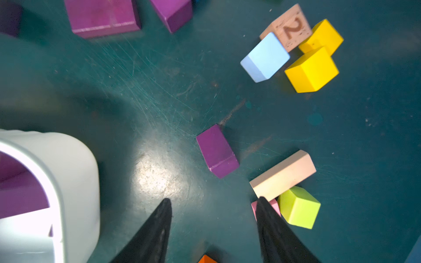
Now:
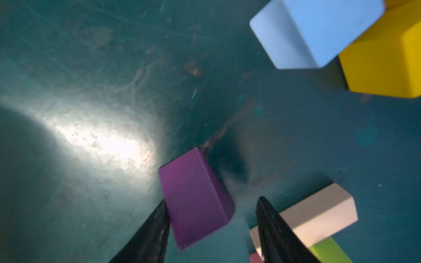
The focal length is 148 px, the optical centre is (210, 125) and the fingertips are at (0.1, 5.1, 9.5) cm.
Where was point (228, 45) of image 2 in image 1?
[230, 73]
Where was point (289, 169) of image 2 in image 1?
[270, 139]
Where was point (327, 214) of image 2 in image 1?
[295, 165]
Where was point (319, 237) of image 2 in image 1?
[293, 183]
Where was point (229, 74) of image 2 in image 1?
[232, 86]
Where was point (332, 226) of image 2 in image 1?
[300, 174]
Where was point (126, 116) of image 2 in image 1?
[182, 107]
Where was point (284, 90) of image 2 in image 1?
[261, 93]
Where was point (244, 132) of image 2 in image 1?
[241, 116]
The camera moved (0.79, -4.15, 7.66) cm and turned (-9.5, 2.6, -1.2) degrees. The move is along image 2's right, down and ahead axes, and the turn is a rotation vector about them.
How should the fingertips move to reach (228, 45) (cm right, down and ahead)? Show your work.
Match in image 1: (230, 73)
Lens distortion: small
Corrected for the turn = (230, 73) rotated by (9.5, -2.6, 1.2) degrees = (226, 44)
Parallax in x = 226 − 228 = -2 px, too small to triangulate
Depth ≈ 7.6 cm
Right of the camera ≈ 0.9 cm
Down from the camera ≈ -3.8 cm
Offset = (right, down, depth) − fingertips = (0.9, -3.8, 7.6) − (0.1, 5.1, 9.5) = (0.8, -8.9, -1.9) cm
Would closing now pinch that exact spot? no
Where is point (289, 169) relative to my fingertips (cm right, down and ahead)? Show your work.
Match in image 1: (270, 139)
Lens distortion: small
Corrected for the turn = (270, 139) rotated by (9.5, -2.6, 1.2) degrees = (262, 116)
Parallax in y = 116 − 169 = -53 px
Pixels from centre = 116 − 125 = -9 px
Depth = (focal length × move down − pixels from centre × move ahead) ÷ parallax = (148 × (-4.15) − (-9) × 7.66) ÷ (-53) = (-614.2 − (-68.94)) ÷ (-53) = -545.26 ÷ (-53) = 10.3 cm
Right of the camera ≈ 5.6 cm
Down from the camera ≈ 2.9 cm
Offset = (right, down, depth) − fingertips = (5.6, 2.9, 10.3) − (0.1, 5.1, 9.5) = (5.5, -2.2, 0.8) cm
Would closing now pinch that exact spot? no
